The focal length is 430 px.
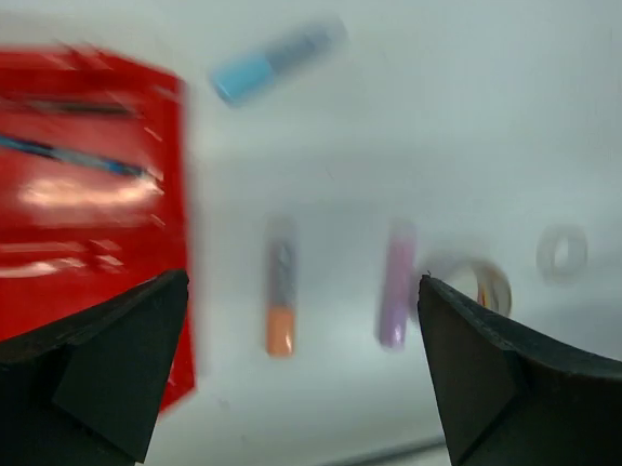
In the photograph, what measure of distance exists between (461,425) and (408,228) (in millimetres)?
292

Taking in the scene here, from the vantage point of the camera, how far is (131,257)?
1.020 feet

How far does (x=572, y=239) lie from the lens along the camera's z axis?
1.420 ft

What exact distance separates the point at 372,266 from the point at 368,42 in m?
0.192

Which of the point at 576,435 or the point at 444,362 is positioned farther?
the point at 444,362

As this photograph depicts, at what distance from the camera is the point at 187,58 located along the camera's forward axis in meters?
0.322

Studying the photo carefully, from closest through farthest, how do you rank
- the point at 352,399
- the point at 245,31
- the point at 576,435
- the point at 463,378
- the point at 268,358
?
the point at 576,435 < the point at 463,378 < the point at 245,31 < the point at 268,358 < the point at 352,399

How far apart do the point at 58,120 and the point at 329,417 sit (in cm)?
33.2

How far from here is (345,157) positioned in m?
0.363

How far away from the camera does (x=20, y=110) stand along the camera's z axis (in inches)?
11.64

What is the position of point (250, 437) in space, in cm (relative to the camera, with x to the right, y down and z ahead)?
(-5.4, 18.2, 37.7)

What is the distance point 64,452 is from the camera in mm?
80

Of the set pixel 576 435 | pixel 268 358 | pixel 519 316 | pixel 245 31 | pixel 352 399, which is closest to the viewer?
pixel 576 435

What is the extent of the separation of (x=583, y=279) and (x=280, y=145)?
0.351 m

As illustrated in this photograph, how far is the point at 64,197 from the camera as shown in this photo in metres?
0.311

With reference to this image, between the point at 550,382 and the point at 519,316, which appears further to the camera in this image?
the point at 519,316

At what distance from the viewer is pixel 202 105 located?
329 millimetres

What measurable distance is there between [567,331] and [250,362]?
33.9 cm

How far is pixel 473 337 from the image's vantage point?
0.308ft

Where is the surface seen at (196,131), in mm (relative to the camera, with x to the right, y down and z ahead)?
(-89, -79, 331)

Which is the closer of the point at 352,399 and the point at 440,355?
the point at 440,355

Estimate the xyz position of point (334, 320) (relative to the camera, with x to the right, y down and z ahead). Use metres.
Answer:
(0.021, 0.079, 0.381)

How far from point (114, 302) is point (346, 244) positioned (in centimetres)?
27.5
